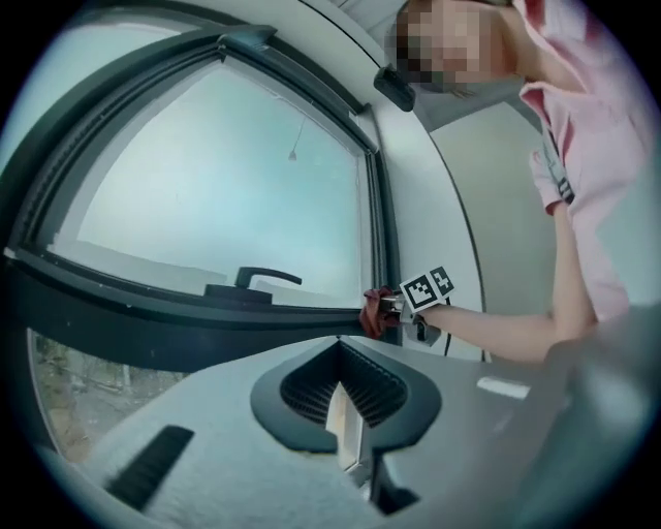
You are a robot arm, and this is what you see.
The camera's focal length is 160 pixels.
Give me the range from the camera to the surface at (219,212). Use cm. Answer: 26.2 centimetres
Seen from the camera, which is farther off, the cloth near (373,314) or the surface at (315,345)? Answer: the cloth near (373,314)
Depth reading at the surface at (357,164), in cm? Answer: 69.0 centimetres
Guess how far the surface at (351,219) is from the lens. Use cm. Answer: 56.5 centimetres
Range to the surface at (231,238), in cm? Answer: 27.4 centimetres
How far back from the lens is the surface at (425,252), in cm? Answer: 50.4 centimetres
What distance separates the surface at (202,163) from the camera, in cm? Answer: 24.1 centimetres
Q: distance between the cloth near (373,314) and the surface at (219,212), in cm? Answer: 40.9 centimetres
